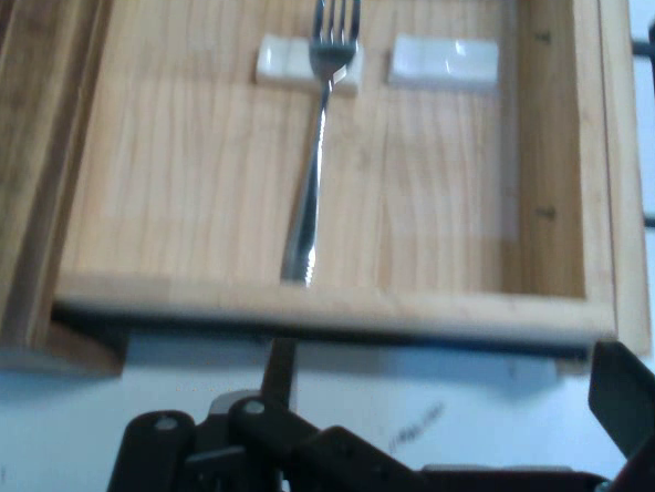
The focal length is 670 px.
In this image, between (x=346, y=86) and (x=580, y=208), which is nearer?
(x=580, y=208)

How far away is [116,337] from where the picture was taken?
0.42 m

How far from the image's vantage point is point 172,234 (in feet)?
1.49

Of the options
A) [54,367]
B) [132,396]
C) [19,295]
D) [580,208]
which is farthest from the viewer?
[132,396]

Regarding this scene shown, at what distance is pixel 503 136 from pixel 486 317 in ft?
0.58

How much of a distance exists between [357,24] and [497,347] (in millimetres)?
245

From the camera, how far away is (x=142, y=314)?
1.173 feet

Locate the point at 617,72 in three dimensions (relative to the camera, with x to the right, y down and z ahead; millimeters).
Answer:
(164, -98, 386)

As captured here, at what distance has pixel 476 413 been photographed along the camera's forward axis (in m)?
0.43

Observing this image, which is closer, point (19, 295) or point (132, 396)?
point (19, 295)

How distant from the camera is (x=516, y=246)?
0.45m

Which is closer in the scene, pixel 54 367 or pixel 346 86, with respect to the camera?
pixel 54 367

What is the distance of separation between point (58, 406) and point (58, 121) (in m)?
0.20

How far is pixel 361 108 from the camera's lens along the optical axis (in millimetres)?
478

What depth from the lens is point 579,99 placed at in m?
0.38

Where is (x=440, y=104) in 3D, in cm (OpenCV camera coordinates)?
(8.0, -10.0, 47.8)

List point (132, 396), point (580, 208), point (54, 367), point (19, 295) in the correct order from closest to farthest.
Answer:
point (19, 295), point (580, 208), point (54, 367), point (132, 396)

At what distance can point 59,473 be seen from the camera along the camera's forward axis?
1.392 feet

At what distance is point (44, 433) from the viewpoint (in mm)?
433

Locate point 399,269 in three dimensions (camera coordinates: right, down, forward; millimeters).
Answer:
(48, 16, 445)

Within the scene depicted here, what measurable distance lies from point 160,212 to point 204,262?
0.155 ft

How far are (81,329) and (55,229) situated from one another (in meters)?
0.07

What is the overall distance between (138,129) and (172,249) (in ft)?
0.31
